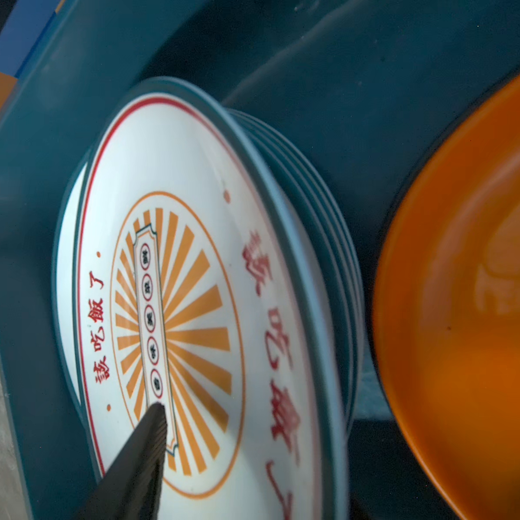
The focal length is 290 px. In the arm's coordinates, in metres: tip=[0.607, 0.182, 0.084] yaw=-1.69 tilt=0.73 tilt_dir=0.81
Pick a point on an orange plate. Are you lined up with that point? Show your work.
Orange plate: pixel (511, 287)
Where the gripper would land if it went straight down: (222, 413)
Error right in the picture ≈ 0.075 m
Error up in the picture ≈ 0.040 m
Picture right, in the arm's axes = (cos(yaw), sin(yaw)) = (cos(-1.69), sin(-1.69)) = (-0.119, -0.993)
Picture up, in the arm's axes = (-sin(yaw), cos(yaw)) = (0.993, -0.119)
Move = error right * picture right + error up * picture up = 0.075 * (-0.119, -0.993) + 0.040 * (0.993, -0.119) = (0.031, -0.079) m
Goal = tip + move = (0.607, 0.182) + (0.031, -0.079) = (0.638, 0.103) m
Length of the move = sqrt(0.031^2 + (-0.079)^2) = 0.085 m
Lined up (within 0.02 m)? 0.085 >= 0.02, so no
